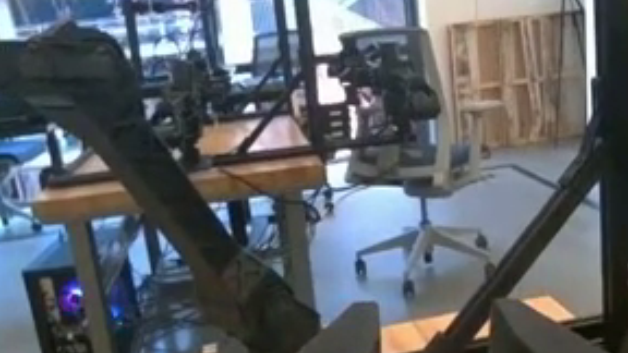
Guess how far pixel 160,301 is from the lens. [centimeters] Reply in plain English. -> Pixel 160,301 appears at a camera distance of 270 centimetres.
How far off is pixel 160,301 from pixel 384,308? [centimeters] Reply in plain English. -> The direct distance between pixel 384,308 and pixel 160,301 works out to 88 centimetres.
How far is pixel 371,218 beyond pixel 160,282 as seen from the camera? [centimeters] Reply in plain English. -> Compared with pixel 160,282, pixel 371,218 is farther from the lens by 118 centimetres.
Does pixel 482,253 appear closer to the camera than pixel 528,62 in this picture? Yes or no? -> yes
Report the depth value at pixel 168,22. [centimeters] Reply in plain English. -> The estimated depth of pixel 168,22 from the camera is 441 centimetres.
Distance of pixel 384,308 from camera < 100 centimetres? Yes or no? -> no
